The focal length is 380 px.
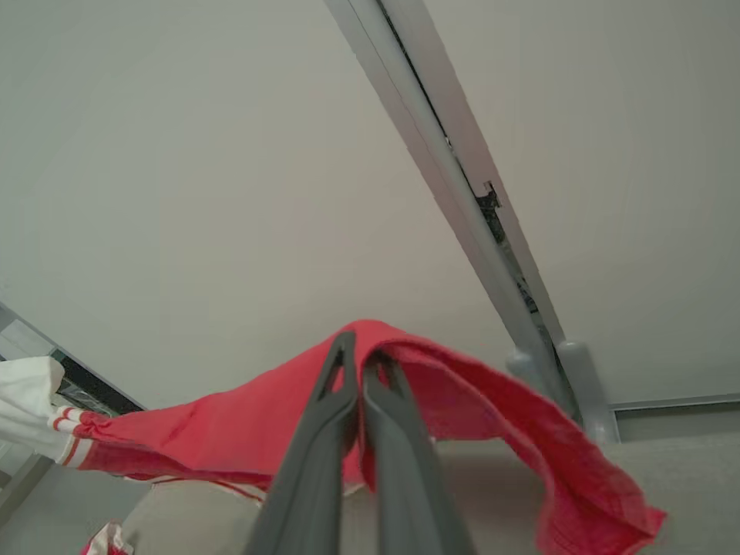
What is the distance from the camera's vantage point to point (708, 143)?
0.319 metres

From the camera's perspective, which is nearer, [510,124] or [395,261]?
[510,124]

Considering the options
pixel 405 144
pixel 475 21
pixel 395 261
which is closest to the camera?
pixel 475 21

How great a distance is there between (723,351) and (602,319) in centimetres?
13.3

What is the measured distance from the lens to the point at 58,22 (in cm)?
36.0

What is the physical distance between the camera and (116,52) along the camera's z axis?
14.47 inches

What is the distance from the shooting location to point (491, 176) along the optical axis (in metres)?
0.375

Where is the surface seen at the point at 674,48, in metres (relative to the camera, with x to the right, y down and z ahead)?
(0.220, -0.166, 0.285)

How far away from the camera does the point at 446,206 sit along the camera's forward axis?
396mm

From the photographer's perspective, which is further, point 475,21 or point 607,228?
point 607,228

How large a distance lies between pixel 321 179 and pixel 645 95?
0.945ft

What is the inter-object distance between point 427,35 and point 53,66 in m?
0.383

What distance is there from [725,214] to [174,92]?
1.744 feet

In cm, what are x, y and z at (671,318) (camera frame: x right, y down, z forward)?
(33.5, 4.6, 42.4)

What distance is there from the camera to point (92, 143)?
1.426ft

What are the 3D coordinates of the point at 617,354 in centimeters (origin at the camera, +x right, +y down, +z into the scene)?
(30.8, 9.6, 47.3)

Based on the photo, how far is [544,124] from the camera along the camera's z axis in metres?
0.339

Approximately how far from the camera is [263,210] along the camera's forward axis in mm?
448

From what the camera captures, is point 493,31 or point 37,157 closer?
point 493,31

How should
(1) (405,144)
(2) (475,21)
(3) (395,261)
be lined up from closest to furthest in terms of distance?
(2) (475,21) → (1) (405,144) → (3) (395,261)

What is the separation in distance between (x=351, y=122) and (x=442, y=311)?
250 millimetres

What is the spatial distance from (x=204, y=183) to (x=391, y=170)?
0.218 metres

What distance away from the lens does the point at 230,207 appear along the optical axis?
1.487 feet
